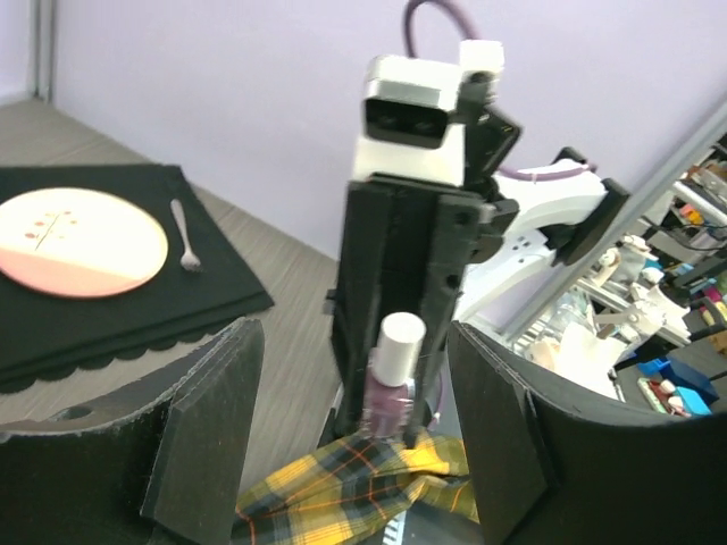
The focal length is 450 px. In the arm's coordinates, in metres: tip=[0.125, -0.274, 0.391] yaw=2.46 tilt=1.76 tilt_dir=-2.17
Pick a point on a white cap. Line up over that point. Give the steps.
White cap: at (402, 332)
Going straight down, the gripper lands: below the image
Error right in the image: about 0.024 m
Error up in the image: about 0.016 m
Image right, in the arm's axes = (cos(yaw), sin(yaw)) = (cos(2.46), sin(2.46)) = (-0.777, 0.630)
Image up, in the arm's axes = (-sin(yaw), cos(yaw)) = (-0.630, -0.777)
Move = error right * image right + error up * image up = 0.024 * (-0.777, 0.630) + 0.016 * (-0.630, -0.777) = (-0.029, 0.003) m
Goal = tip + move = (0.125, -0.274) + (-0.029, 0.003) = (0.096, -0.271) m
Length of the move = sqrt((-0.029)^2 + 0.003^2) = 0.029 m
Lined up before the move (within 0.02 m)? 0.029 >= 0.02, so no
